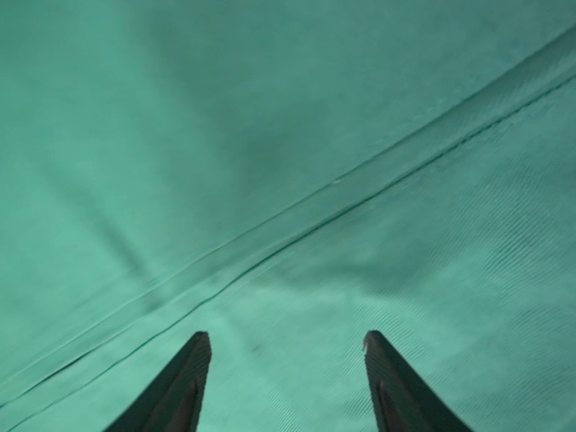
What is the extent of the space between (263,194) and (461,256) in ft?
0.308

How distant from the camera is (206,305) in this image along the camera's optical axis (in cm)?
13.2

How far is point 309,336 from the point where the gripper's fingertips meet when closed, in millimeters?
42

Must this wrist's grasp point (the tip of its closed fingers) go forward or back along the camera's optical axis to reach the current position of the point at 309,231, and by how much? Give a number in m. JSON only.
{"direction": "forward", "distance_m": 0.022}

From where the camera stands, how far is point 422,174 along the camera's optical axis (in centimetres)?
10.7

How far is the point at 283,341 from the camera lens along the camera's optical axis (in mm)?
134

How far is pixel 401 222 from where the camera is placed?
11.3 cm

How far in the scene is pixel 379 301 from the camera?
0.124 metres

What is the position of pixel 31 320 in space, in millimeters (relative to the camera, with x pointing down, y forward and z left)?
(60, 141, 157)

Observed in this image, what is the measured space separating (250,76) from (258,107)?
12 mm

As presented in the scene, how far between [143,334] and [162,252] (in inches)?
2.11

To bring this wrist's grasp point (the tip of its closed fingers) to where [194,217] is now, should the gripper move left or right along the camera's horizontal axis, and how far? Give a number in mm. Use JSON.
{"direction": "left", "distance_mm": 42}

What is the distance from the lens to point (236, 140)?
0.348 feet

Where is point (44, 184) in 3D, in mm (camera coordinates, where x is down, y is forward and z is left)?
(-15, 116, 124)

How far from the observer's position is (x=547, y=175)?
0.102 m

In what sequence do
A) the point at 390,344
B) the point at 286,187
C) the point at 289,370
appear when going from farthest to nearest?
1. the point at 289,370
2. the point at 286,187
3. the point at 390,344

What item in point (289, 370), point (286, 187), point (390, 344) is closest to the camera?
point (390, 344)

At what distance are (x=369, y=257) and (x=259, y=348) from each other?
0.077 metres

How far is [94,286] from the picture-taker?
13.1 centimetres

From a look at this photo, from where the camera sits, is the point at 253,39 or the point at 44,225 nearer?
the point at 253,39

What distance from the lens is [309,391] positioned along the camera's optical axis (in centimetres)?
14.1

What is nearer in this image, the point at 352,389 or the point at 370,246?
the point at 370,246

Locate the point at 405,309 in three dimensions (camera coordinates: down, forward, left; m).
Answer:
(0.043, 0.124, -0.058)

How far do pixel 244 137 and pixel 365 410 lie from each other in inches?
6.04

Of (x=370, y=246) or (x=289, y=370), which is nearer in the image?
(x=370, y=246)

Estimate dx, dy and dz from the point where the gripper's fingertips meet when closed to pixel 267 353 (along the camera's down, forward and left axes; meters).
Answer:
(0.023, 0.041, 0.008)

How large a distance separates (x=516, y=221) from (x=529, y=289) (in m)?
0.032
